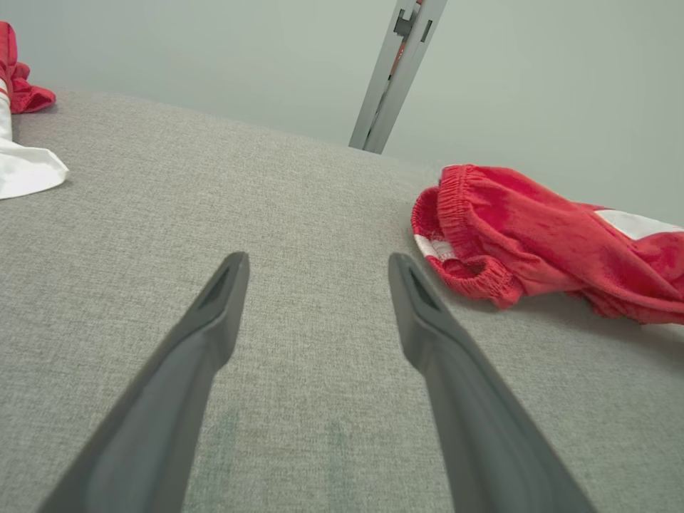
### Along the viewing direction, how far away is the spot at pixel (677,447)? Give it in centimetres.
Estimated at 21.8 cm.

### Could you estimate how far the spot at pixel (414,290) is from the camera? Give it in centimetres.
Its depth is about 9.1 cm.

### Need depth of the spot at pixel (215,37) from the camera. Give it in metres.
Around 0.546 m.

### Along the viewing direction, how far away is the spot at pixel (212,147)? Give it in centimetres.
About 30.1 cm from the camera.

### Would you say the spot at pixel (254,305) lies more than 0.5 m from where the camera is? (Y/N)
N.

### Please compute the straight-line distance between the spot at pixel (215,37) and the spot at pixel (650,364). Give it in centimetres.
I get 68.2 cm.

